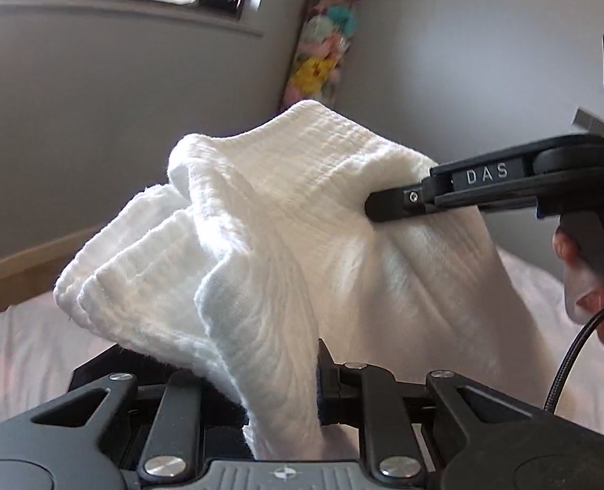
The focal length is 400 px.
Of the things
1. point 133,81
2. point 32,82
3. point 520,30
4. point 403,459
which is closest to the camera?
point 403,459

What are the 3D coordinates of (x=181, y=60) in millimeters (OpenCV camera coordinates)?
(-471, -741, 1416)

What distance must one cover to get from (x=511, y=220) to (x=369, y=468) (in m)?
1.975

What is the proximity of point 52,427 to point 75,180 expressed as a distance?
4.797 ft

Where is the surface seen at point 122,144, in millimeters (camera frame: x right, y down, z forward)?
(-682, -390, 1385)

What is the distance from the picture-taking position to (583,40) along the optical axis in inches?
52.77

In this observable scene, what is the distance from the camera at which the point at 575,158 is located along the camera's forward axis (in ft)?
0.465

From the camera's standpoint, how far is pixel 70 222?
52.39 inches

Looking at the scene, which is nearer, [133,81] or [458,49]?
[133,81]

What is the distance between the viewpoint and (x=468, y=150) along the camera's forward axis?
5.913 ft

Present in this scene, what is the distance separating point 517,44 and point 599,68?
0.432 metres

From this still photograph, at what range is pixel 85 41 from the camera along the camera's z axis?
1.037 m

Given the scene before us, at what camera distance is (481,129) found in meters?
1.741

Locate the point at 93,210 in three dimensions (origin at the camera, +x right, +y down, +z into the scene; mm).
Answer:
(-811, -139, 1404)

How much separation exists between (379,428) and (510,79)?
6.543 ft

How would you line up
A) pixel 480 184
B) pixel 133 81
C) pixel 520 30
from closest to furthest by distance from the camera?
1. pixel 480 184
2. pixel 133 81
3. pixel 520 30

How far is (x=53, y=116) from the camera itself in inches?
42.30

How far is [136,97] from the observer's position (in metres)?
1.332

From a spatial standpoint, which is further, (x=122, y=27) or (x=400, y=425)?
(x=122, y=27)

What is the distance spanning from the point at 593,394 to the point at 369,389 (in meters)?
0.899

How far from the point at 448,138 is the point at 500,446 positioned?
1.988 metres

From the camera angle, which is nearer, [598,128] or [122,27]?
[122,27]

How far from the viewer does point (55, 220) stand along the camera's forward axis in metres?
1.267
